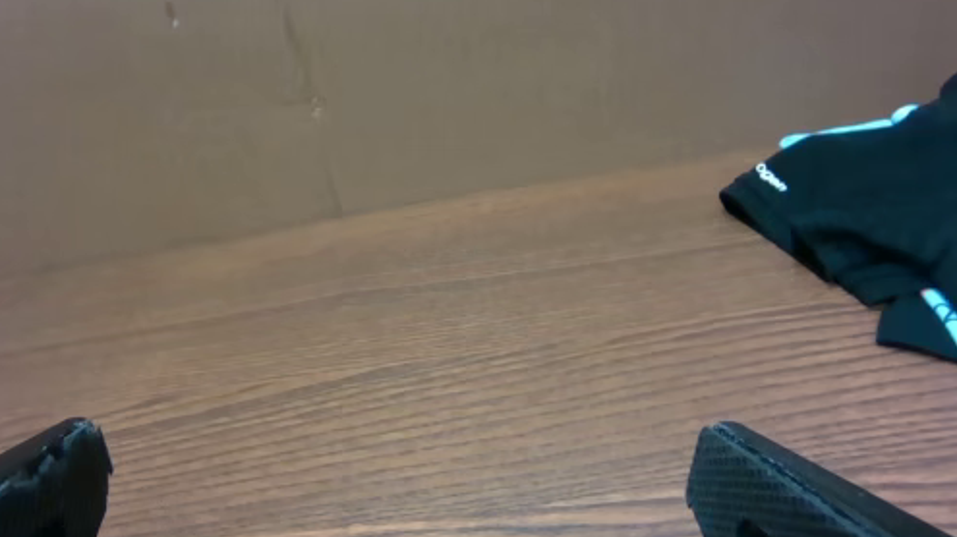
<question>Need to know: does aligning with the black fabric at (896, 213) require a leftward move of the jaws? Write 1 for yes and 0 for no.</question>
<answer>0</answer>
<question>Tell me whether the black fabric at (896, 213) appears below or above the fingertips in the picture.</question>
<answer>above</answer>
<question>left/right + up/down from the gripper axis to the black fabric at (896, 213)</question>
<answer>right: 30.6 cm and down: 8.2 cm</answer>
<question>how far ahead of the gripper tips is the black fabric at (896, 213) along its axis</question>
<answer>roughly 28.3 cm</answer>
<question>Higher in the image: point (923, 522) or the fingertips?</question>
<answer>the fingertips</answer>
